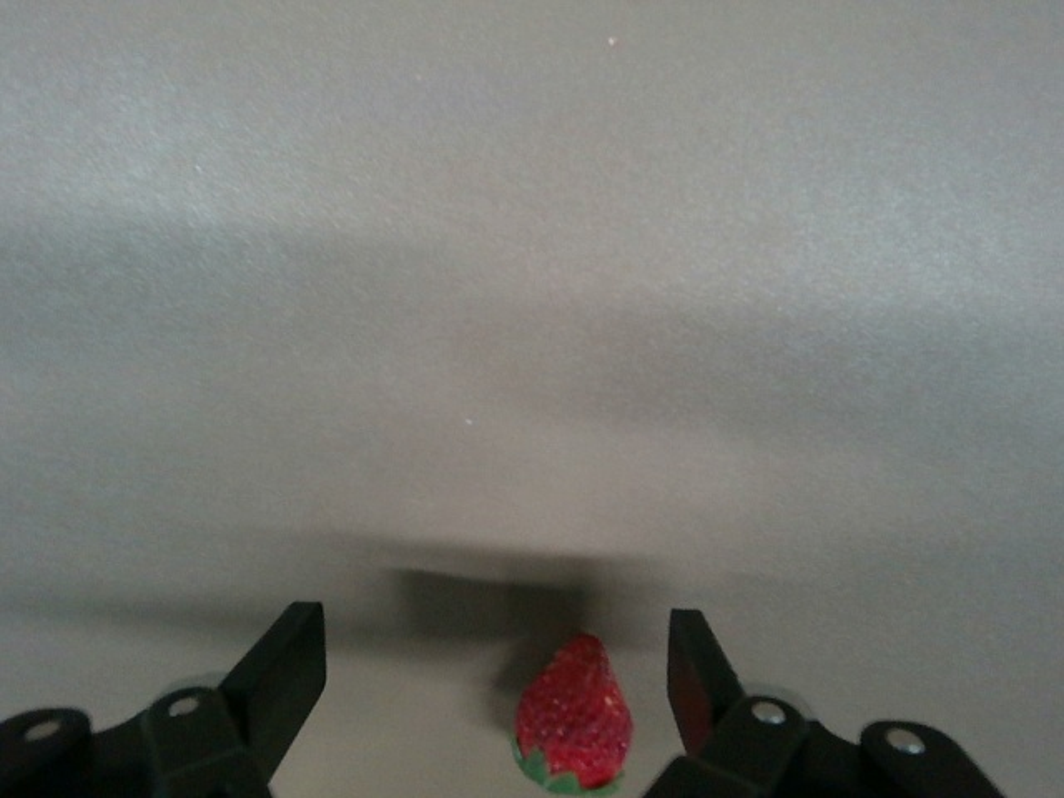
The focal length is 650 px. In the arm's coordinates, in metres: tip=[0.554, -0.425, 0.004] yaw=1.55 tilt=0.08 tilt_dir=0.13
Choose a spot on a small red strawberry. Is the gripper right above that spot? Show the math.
Small red strawberry: pixel (574, 719)
Going straight down, the gripper lands at: (498, 630)
Error right in the picture ≈ 0.019 m
Error up in the picture ≈ -0.011 m
Picture right, in the arm's axes = (cos(yaw), sin(yaw)) = (cos(1.55), sin(1.55)) = (0.021, 1.000)
Picture up, in the arm's axes = (-sin(yaw), cos(yaw)) = (-1.000, 0.021)
Move = error right × picture right + error up × picture up = 0.019 × (0.021, 1.000) + (-0.011) × (-1.000, 0.021) = (0.011, 0.019) m
Target = tip + move = (0.554, -0.425) + (0.011, 0.019) = (0.565, -0.406) m
Distance to move = √(0.011² + 0.019²) = 0.022 m
Lined up (within 0.02 m)? 0.022 ≥ 0.02, so no
